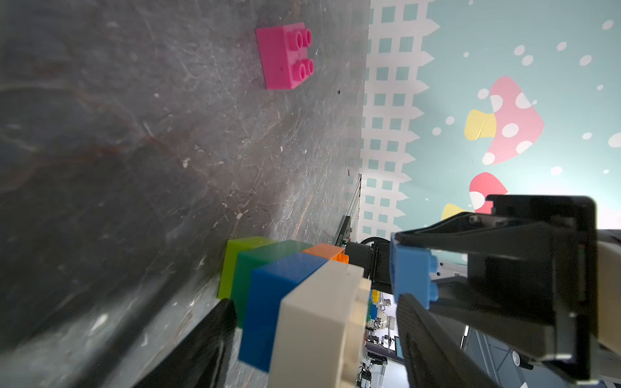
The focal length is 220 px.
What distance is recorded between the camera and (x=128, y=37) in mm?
69

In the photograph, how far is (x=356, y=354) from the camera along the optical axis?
0.217 ft

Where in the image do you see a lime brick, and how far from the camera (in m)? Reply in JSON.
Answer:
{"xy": [232, 265], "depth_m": 0.123}

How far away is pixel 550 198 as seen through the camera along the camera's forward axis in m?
0.15

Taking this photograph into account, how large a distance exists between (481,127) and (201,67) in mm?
643

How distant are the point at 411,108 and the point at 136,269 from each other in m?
0.63

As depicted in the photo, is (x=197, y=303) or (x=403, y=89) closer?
(x=197, y=303)

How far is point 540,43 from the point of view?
445mm

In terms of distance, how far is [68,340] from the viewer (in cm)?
6.4

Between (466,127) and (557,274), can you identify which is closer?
(557,274)

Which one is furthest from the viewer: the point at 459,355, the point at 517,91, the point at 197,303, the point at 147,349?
the point at 517,91

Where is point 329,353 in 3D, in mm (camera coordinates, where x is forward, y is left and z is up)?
(64, -5, -45)

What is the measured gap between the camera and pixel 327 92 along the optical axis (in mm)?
273

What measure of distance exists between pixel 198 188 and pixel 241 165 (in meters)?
0.03

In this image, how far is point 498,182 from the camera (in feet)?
1.86

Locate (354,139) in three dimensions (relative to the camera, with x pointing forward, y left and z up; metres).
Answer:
(0.517, -0.097, 0.108)

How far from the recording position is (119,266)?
74 mm
